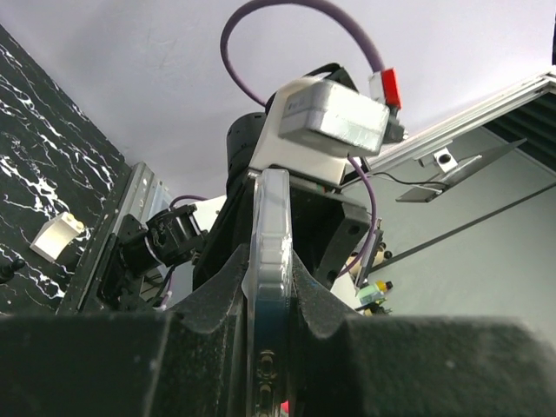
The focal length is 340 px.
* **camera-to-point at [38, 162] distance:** 49.2cm
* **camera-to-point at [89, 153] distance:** 61.5cm
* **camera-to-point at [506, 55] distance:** 73.2cm
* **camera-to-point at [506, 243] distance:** 272.4cm
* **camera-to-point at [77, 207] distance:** 52.5cm
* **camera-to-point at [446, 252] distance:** 289.7cm
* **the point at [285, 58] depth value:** 66.9cm
